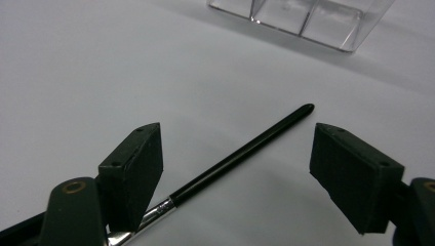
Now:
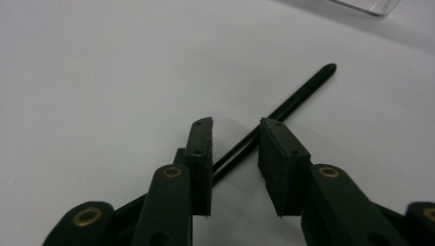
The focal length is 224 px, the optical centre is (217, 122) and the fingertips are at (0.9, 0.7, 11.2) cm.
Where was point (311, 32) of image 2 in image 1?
[289, 67]
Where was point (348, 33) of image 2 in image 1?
[321, 67]
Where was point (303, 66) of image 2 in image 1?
[282, 100]
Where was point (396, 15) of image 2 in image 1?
[362, 52]
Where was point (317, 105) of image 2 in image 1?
[294, 138]
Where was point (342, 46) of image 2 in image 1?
[316, 80]
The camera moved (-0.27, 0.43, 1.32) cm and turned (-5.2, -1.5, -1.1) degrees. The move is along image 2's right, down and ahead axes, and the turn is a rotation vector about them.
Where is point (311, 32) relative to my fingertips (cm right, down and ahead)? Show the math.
Same point in image 1: (289, 67)
Lens distortion: small
With the camera's turn undone = (289, 67) rotated by (5.2, 1.5, 1.1) degrees = (299, 46)
Shift in y = 46 - 32 = 14 px
Pixels from centre = 46 - 122 = -76 px
Depth = (focal length × move down - pixels from centre × move ahead) / shift = (224 × 0.43 - (-76) × 1.32) / 14 = (96.32 - (-100.32)) / 14 = 196.64 / 14 = 14.0 cm
Right of the camera = (x - centre x) × depth / focal length = (311 - 217) × 14.0 / 224 = 5.9 cm
Down from the camera = (y - centre y) × depth / focal length = (32 - 122) × 14.0 / 224 = -5.6 cm
From the fingertips = (right, down, depth) - fingertips = (5.9, -5.6, 14.0) - (0.9, 0.7, 11.2) = (5.0, -6.3, 2.8) cm
Between the fingers? no
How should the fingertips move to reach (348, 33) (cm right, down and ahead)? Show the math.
Same point in image 1: (321, 67)
Lens distortion: small
With the camera's turn undone = (321, 67) rotated by (5.2, 1.5, 1.1) degrees = (332, 46)
Shift in x = 332 - 348 = -16 px
Pixels from centre = 332 - 217 = 115 px
Depth = (focal length × move right - pixels from centre × move ahead) / shift = (224 × (-0.27) - 115 × 1.32) / (-16) = (-60.48 - 151.8) / (-16) = -212.28 / (-16) = 13.3 cm
Right of the camera = (x - centre x) × depth / focal length = (348 - 217) × 13.3 / 224 = 7.8 cm
Down from the camera = (y - centre y) × depth / focal length = (33 - 122) × 13.3 / 224 = -5.3 cm
From the fingertips = (right, down, depth) - fingertips = (7.8, -5.3, 13.3) - (0.9, 0.7, 11.2) = (6.9, -6.0, 2.1) cm
Between the fingers? no
